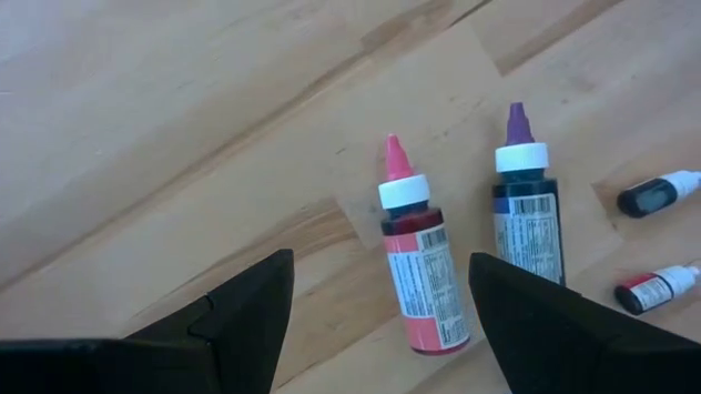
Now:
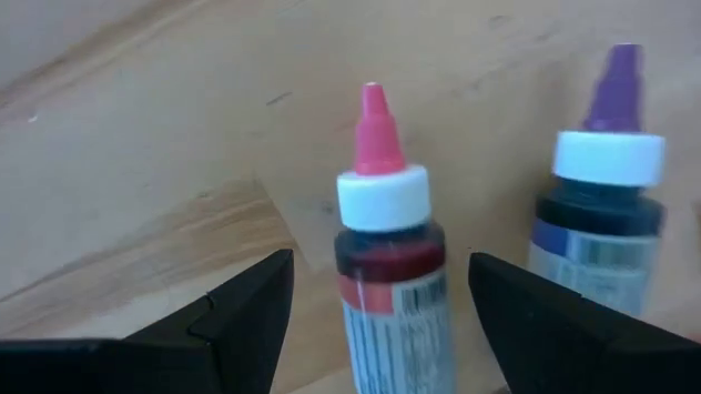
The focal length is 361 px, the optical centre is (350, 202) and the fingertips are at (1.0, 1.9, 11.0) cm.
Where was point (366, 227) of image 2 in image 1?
[396, 205]
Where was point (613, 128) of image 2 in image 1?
[520, 142]
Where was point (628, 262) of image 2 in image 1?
[542, 208]
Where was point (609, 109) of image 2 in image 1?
[515, 133]
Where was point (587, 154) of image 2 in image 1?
[510, 157]
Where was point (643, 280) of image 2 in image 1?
[555, 218]
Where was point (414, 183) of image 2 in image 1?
[419, 180]
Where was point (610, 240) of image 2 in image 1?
[530, 197]
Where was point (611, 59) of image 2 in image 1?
[511, 110]
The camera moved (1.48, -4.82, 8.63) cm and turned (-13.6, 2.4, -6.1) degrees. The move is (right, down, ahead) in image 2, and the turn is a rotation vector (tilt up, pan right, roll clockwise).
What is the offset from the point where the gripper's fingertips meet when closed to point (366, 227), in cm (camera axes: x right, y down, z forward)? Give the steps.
Match in image 1: (396, 205)
Lens distortion: small
Corrected for the turn = (396, 205) rotated by (13.6, -2.4, 6.1) degrees = (386, 122)
Shift in y = 122 - 227 = -105 px
Pixels from centre = 122 - 202 = -80 px
Depth = (focal length * move down - pixels from centre * move ahead) / shift = (361 * (-4.82) - (-80) * 8.63) / (-105) = (-1740.02 - (-690.4)) / (-105) = -1049.62 / (-105) = 10.0 cm
Right of the camera = (x - centre x) * depth / focal length = (366 - 350) * 10.0 / 361 = 0.4 cm
Down from the camera = (y - centre y) * depth / focal length = (227 - 202) * 10.0 / 361 = 0.7 cm
From the fingertips = (right, down, depth) - fingertips = (0.4, 0.7, 10.0) - (1.0, 1.9, 11.0) = (-0.6, -1.2, -1.0) cm
Between the fingers? maybe
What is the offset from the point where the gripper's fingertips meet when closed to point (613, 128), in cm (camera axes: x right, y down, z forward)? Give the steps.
Match in image 1: (520, 142)
Lens distortion: small
Corrected for the turn = (520, 142) rotated by (13.6, -2.4, 6.1) degrees = (522, 70)
Shift in x = 522 - 613 = -91 px
Pixels from centre = 522 - 350 = 172 px
Depth = (focal length * move right - pixels from centre * move ahead) / shift = (361 * 1.48 - 172 * 8.63) / (-91) = (534.28 - 1484.36) / (-91) = -950.08 / (-91) = 10.4 cm
Right of the camera = (x - centre x) * depth / focal length = (613 - 350) * 10.4 / 361 = 7.6 cm
Down from the camera = (y - centre y) * depth / focal length = (128 - 202) * 10.4 / 361 = -2.1 cm
From the fingertips = (right, down, depth) - fingertips = (7.6, -2.1, 10.4) - (1.0, 1.9, 11.0) = (6.6, -4.0, -0.6) cm
Between the fingers? no
